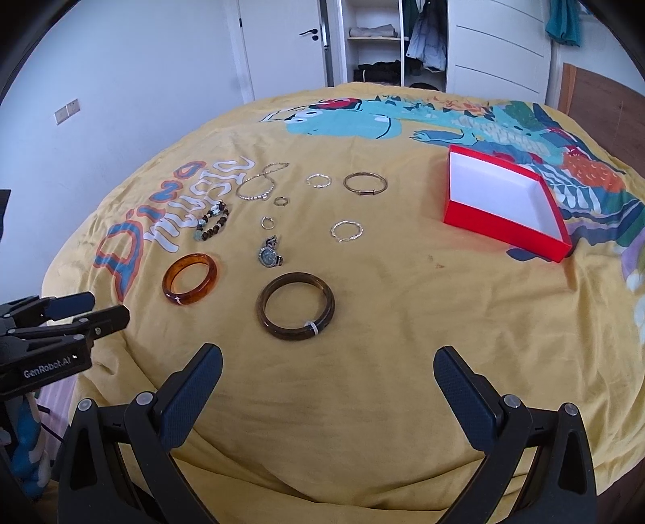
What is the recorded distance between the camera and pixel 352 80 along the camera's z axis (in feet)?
4.433

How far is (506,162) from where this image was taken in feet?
1.141

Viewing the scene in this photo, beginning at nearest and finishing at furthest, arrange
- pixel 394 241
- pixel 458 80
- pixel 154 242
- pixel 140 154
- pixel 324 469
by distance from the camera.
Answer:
pixel 324 469 → pixel 394 241 → pixel 154 242 → pixel 458 80 → pixel 140 154

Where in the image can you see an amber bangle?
[177, 296]

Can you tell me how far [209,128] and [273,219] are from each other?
2.587 ft

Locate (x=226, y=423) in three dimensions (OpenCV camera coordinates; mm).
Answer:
(-86, 126, 171)

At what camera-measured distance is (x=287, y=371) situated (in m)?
0.199

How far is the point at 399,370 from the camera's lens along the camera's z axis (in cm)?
19.2

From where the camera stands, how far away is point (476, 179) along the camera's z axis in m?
0.370

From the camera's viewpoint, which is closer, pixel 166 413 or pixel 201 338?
pixel 166 413

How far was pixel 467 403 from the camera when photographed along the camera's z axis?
6.9 centimetres

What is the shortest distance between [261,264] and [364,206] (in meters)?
0.165

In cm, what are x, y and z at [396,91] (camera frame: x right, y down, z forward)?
(31.2, -84.5, 88.6)

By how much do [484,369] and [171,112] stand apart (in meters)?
2.102

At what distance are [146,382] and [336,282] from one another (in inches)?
9.10

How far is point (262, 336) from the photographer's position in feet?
0.728

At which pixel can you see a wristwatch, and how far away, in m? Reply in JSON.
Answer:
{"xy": [269, 255], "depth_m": 0.290}

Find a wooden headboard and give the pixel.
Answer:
[597,97]

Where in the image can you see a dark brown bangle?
(266, 319)

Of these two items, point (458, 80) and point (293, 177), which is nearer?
point (293, 177)

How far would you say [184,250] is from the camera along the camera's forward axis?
0.307 meters

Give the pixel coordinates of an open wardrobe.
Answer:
(375, 40)
